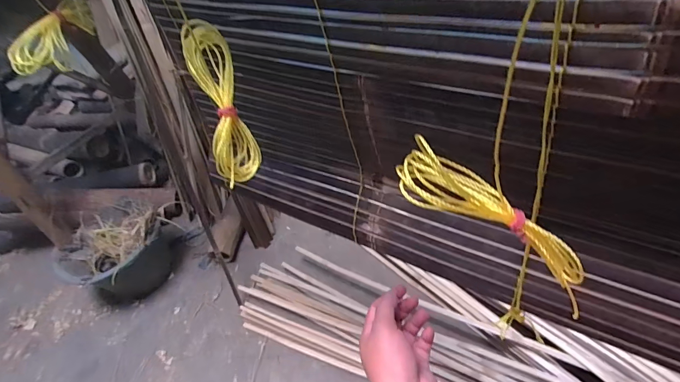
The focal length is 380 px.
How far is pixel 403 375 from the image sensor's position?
371mm

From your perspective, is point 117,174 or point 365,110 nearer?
point 365,110

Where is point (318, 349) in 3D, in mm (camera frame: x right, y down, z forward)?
(-45, 344, 845)

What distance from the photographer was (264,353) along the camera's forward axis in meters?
0.86

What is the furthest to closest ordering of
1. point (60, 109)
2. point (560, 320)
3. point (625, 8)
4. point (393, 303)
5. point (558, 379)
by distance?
point (60, 109) → point (558, 379) → point (393, 303) → point (560, 320) → point (625, 8)

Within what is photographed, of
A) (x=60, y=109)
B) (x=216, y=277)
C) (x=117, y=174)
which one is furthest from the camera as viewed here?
(x=60, y=109)

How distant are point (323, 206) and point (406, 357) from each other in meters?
0.17

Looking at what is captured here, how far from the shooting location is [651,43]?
6.70 inches

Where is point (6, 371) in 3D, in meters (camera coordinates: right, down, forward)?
(-0.807, 0.438, 0.969)

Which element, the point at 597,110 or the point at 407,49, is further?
the point at 407,49

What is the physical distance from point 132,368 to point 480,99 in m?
1.00

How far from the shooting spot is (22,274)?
1223 millimetres

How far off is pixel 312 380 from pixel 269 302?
222mm

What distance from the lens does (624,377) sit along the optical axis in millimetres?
604

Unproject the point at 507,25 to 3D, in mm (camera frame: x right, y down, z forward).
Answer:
(90, -89, 201)

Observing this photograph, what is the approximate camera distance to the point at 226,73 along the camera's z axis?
237mm

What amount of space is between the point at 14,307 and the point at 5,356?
0.559 ft

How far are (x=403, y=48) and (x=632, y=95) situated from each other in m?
0.13

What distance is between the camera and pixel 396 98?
0.29m

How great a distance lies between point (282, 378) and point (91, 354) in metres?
0.50

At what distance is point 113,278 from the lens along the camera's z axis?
3.047 feet

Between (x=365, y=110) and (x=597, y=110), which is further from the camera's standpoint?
(x=365, y=110)

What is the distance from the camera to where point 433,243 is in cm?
35.6
